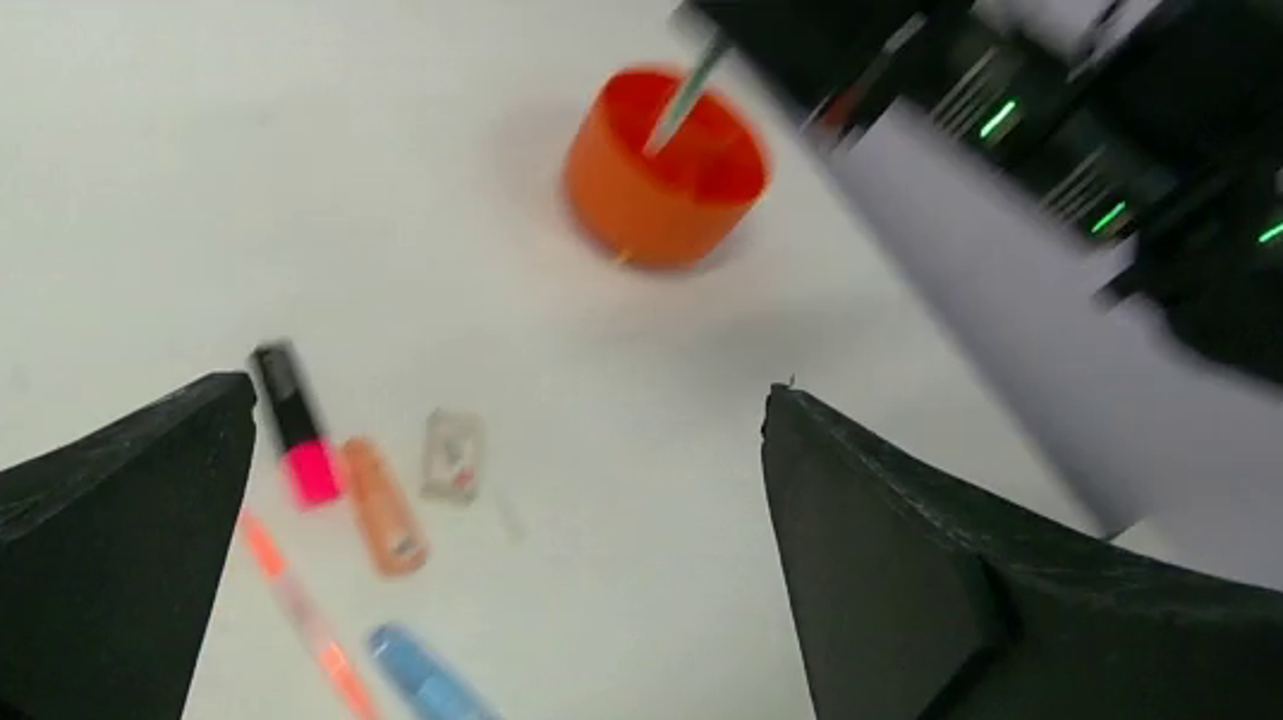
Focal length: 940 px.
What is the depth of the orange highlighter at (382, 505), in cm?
56.0
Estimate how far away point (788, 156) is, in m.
0.919
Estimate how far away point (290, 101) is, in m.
0.710
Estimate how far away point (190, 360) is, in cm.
55.7
